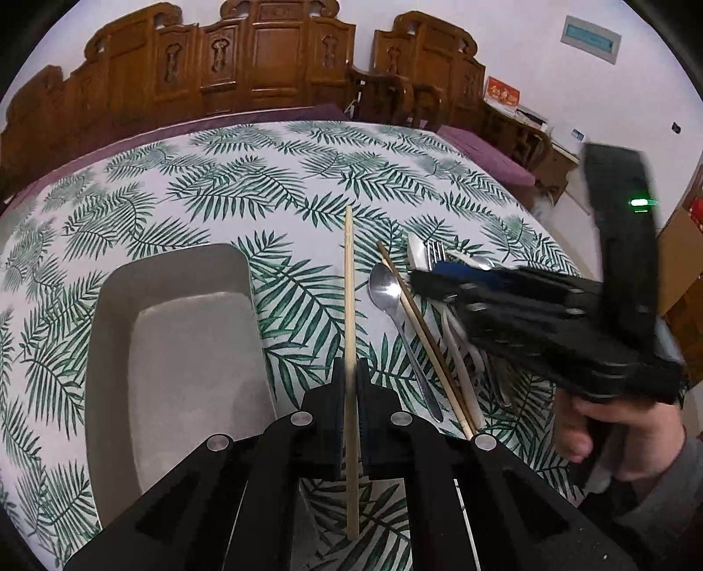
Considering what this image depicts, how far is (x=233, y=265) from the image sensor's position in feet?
0.62

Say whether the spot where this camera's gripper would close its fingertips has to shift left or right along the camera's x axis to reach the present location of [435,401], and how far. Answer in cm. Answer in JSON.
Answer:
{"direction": "right", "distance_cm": 6.5}

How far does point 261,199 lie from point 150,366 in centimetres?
23.1

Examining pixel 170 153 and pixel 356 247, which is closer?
pixel 356 247

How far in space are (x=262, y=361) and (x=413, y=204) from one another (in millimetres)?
285

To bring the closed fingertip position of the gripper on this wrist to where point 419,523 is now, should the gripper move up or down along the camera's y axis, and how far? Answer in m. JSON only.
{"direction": "down", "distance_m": 0.017}

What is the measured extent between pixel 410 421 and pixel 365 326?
14.1 cm

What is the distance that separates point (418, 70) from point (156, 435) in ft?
5.22

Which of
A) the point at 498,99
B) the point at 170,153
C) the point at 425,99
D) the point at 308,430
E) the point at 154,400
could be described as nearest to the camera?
the point at 308,430

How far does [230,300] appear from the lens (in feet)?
0.69

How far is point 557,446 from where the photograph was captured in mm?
121

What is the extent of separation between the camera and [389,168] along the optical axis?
41.8cm

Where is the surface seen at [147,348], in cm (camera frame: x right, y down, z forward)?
(-16.4, 4.0, 17.0)

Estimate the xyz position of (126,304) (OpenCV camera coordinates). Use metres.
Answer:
(-0.185, 0.004, 0.165)

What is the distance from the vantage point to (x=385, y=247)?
0.29 m

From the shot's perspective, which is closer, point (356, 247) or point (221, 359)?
point (221, 359)

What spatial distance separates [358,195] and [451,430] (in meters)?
0.30

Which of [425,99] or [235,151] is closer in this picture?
[235,151]

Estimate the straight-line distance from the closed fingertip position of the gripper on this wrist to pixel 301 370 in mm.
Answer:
71

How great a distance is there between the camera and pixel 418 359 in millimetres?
211

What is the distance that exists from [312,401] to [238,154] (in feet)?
1.44

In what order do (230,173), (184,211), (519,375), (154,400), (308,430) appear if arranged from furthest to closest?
(230,173), (184,211), (519,375), (154,400), (308,430)

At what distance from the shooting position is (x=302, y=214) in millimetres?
300

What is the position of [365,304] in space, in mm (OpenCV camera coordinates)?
(13, 5, 236)

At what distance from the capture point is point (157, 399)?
0.489ft

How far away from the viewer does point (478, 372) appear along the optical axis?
0.681 feet

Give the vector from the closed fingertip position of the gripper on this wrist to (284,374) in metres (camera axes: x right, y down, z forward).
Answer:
(-0.048, 0.019, 0.055)
